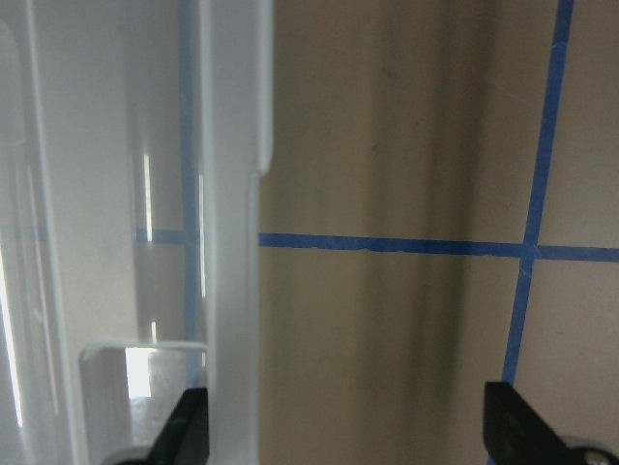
Please report the distance between the lens and the spot at pixel (466, 71). Give it in millimeters. Leave out the unit.
Answer: 289
Please report the distance between the lens and the spot at pixel (90, 138). Give it in millimeters. Leave out the unit.
Answer: 299
Please report the distance between the lens and the spot at pixel (384, 201). Give it in millimeters. Leave out the unit.
Answer: 309
Please report the distance between the lens and the spot at pixel (528, 360). Give it in millimeters. Leave out the unit.
Answer: 336
Please report the distance between the lens and the spot at pixel (94, 144). Give it in millimeters. Leave out the unit.
Answer: 300
Please report the distance between the lens and the spot at pixel (534, 321). Give it in millimeters. Leave out the unit.
Answer: 329
